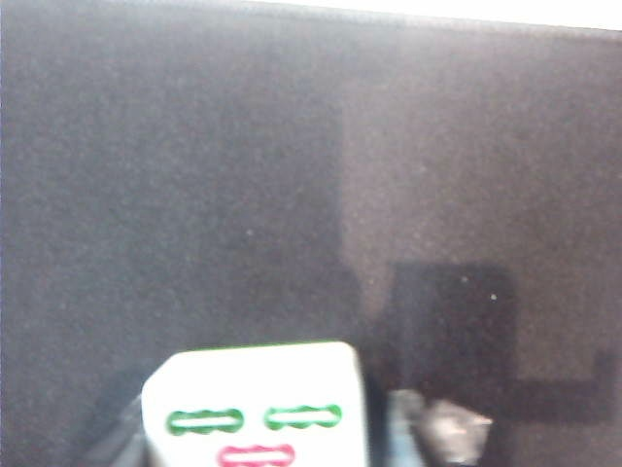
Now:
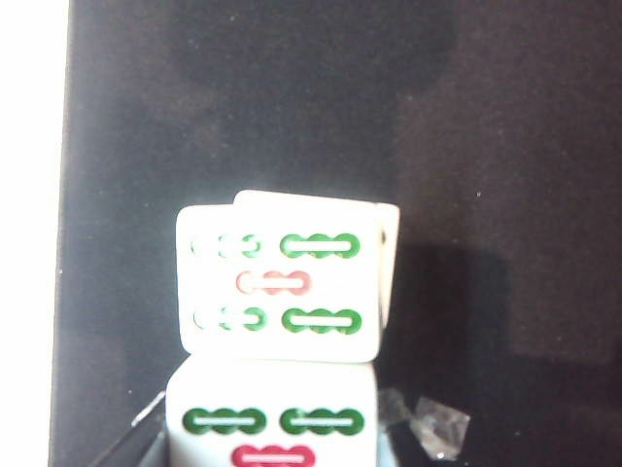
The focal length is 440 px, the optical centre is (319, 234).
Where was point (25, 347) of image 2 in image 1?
out of view
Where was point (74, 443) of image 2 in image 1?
out of view
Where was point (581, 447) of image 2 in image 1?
out of view
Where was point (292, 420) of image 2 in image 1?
out of view
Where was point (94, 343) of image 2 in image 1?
out of view
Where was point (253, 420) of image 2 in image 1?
out of view
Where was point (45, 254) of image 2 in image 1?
out of view
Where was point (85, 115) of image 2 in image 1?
out of view
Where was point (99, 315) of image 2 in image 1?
out of view
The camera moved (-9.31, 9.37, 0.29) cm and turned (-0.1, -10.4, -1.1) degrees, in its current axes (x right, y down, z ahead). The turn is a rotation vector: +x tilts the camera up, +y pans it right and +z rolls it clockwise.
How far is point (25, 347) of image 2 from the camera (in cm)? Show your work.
Match in image 1: out of view, so can't triangulate
Depth ≈ 16.3 cm
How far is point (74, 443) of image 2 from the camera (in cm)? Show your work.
Match in image 1: out of view, so can't triangulate
Depth ≈ 15.8 cm
